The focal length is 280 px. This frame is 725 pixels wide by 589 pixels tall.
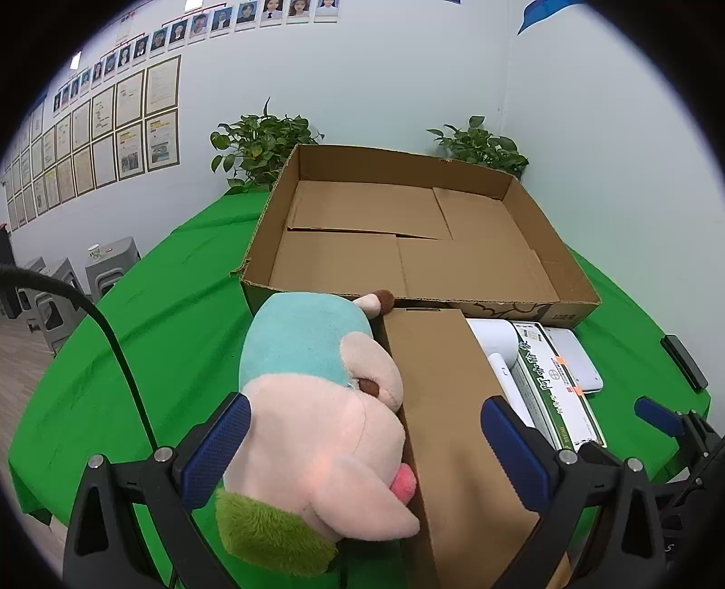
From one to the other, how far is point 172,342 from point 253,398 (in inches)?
7.79

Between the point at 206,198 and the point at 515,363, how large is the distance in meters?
1.543

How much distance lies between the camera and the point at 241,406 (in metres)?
0.096

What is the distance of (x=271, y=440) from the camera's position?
3.91 inches

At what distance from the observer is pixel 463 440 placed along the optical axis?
0.129 m

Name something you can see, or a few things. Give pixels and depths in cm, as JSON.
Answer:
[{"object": "plush toy", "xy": [313, 408], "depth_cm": 10.9}, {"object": "large open cardboard tray", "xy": [512, 313], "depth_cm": 25.3}, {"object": "white flat case", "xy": [576, 358], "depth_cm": 22.9}, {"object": "green-and-white carton", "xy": [553, 385], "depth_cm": 19.2}, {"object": "closed brown box", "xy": [453, 408], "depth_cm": 14.6}]

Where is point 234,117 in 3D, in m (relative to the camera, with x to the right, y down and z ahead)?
(-0.643, -0.959, 1.033)

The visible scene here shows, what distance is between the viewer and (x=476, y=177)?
419mm

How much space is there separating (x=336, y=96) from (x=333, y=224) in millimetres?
1103

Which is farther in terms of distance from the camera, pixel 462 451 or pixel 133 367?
pixel 133 367

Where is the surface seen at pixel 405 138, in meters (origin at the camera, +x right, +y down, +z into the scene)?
(0.203, -0.811, 1.136)

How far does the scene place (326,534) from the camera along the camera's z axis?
84 millimetres

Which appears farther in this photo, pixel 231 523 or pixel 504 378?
pixel 504 378

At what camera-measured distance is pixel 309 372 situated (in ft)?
0.406

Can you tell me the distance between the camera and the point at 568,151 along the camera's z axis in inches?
25.08

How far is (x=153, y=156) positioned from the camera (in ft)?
3.464

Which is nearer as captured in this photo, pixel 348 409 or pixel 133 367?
pixel 348 409

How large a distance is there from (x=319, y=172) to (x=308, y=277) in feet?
0.744
